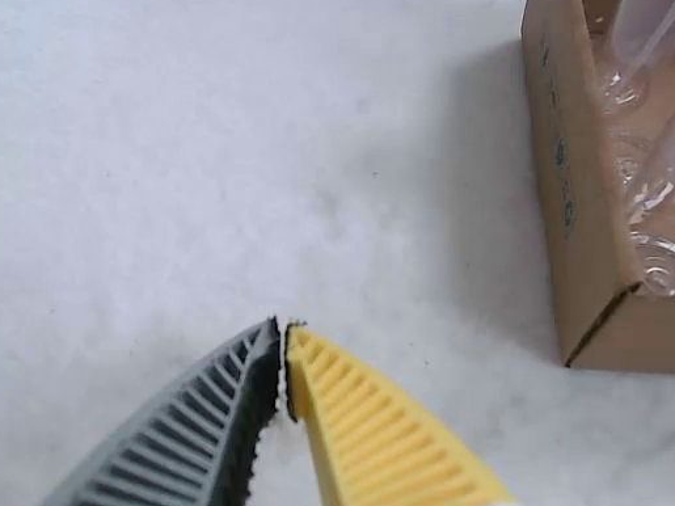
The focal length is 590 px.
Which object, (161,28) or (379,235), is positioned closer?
(379,235)

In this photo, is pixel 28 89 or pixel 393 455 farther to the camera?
pixel 28 89

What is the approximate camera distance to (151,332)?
19.7 centimetres

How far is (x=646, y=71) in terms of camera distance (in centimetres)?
23.3

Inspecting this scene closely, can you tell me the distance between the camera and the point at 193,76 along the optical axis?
265mm

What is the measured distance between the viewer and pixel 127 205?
0.747 ft

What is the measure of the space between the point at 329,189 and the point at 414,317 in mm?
62

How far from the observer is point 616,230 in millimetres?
140

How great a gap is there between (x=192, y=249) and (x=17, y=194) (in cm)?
8.2

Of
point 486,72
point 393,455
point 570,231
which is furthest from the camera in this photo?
point 486,72

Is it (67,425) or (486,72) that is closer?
(67,425)

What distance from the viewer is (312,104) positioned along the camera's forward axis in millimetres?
250

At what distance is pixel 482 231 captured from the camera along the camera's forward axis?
209mm

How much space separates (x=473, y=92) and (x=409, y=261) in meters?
0.087

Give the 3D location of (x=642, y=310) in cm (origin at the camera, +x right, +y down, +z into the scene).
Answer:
(7.2, 1.3, 14.2)

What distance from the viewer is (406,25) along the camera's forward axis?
27.4 cm

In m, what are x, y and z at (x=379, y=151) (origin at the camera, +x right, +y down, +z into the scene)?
(0.016, -0.040, 0.232)

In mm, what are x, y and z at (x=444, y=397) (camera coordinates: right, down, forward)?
(32, 43, 178)

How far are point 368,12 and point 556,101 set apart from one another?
0.122 meters

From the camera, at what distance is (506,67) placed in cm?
25.2

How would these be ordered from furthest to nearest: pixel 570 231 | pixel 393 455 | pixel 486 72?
1. pixel 486 72
2. pixel 570 231
3. pixel 393 455

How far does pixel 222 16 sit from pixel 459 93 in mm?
126

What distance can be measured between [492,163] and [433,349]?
0.262 ft
